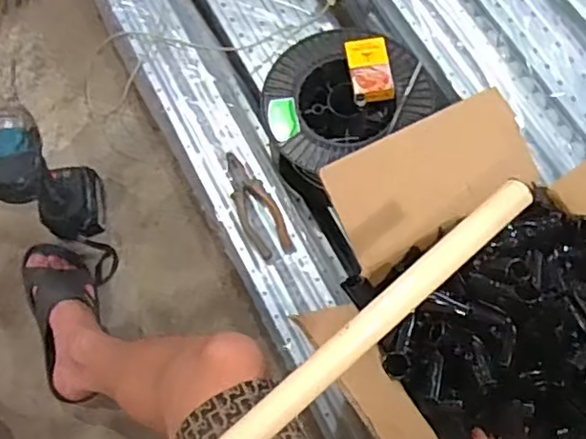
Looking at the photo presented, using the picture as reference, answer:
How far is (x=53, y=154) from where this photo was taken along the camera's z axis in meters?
1.095

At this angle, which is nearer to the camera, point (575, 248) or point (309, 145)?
point (575, 248)

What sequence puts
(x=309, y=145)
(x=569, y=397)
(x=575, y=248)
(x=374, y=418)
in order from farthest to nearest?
(x=309, y=145) > (x=575, y=248) > (x=569, y=397) > (x=374, y=418)

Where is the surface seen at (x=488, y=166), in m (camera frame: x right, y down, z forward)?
(0.247, -0.066, 0.742)

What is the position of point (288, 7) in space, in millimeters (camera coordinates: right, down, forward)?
(-2, -363, 1080)

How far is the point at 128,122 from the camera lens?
1102 millimetres

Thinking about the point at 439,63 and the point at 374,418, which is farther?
the point at 439,63

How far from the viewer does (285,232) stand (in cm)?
83.8

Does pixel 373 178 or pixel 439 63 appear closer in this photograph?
pixel 373 178

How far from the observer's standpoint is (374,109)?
95.2 cm

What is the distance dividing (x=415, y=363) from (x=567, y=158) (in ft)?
1.314

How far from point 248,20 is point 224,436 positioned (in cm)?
78.5

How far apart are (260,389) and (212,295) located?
1.635 ft

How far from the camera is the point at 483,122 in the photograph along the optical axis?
29.29 inches

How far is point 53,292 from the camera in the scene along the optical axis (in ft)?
3.008

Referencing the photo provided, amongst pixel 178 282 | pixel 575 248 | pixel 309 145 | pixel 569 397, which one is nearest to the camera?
pixel 569 397

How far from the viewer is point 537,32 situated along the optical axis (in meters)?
0.994

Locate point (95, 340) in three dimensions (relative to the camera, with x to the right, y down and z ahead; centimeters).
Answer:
(-26.1, 16.6, 83.6)

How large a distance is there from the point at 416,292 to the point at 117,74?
0.851 metres

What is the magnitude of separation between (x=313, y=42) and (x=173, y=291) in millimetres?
441

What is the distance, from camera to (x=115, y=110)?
112.1 centimetres

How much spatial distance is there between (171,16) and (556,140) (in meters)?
0.625

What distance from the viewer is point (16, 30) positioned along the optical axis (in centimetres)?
123.0
